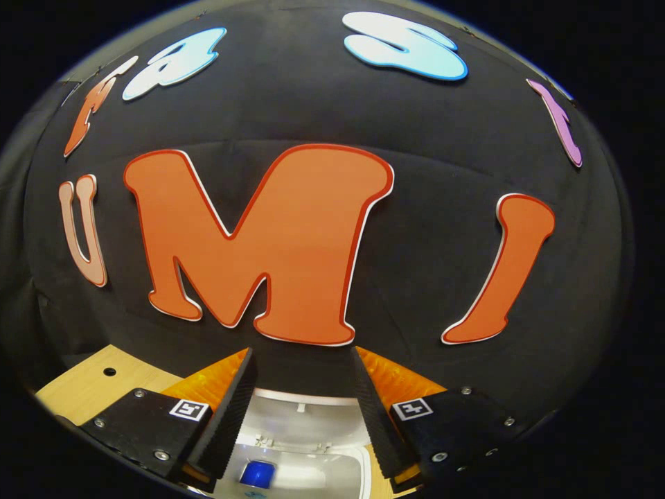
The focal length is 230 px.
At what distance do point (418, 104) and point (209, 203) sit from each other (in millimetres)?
271

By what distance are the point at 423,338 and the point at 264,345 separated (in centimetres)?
24.9

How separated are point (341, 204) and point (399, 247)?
0.085 metres

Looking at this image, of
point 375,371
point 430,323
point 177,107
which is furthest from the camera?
point 430,323

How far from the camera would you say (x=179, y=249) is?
237mm

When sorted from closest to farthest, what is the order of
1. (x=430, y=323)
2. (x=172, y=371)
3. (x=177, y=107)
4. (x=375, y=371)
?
(x=375, y=371)
(x=177, y=107)
(x=430, y=323)
(x=172, y=371)

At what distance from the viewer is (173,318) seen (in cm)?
29.9

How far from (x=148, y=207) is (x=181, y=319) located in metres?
0.218

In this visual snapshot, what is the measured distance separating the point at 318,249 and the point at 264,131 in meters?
0.158

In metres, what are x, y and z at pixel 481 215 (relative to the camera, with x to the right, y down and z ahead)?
(0.185, -0.047, 0.226)

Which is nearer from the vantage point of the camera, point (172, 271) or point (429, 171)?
point (429, 171)

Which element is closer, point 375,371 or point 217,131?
point 375,371

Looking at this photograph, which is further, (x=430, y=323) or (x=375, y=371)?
(x=430, y=323)

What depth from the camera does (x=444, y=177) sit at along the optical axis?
0.213 meters

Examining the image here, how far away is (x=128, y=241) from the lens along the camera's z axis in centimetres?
23.9

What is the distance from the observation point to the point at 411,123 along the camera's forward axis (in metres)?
0.194

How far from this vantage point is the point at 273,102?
18.6cm

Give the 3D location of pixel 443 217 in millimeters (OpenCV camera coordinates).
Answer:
(128, -41, 229)

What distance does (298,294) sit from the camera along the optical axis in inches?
10.17

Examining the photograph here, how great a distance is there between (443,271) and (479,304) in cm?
10.6

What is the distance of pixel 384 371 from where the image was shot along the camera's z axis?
0.105 m

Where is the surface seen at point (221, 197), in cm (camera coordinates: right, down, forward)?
(-12.2, -6.8, 21.9)

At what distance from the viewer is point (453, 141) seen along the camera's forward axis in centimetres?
19.7
